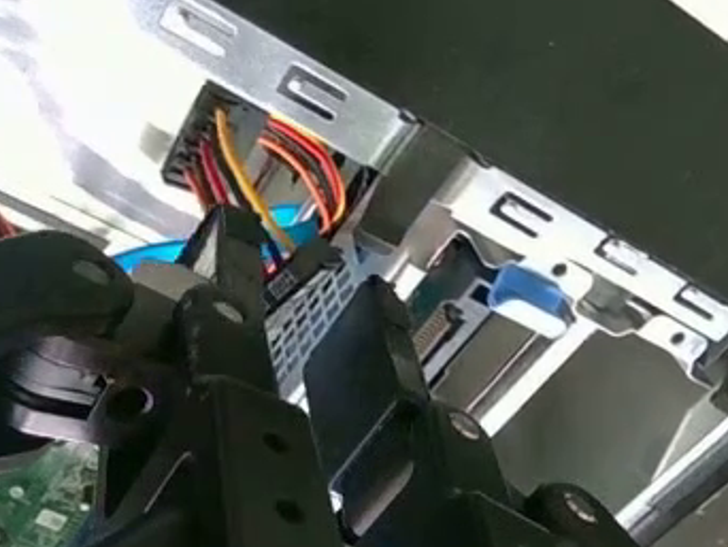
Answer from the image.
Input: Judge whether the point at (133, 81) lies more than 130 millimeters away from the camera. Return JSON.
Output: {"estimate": true}
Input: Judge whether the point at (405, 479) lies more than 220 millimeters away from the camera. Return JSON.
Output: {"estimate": false}
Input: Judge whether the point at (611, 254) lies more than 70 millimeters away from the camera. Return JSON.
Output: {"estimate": true}
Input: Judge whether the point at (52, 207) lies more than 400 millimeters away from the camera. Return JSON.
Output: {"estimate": false}
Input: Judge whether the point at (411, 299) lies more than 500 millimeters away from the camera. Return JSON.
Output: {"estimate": false}
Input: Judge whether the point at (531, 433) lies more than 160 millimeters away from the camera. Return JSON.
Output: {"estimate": true}
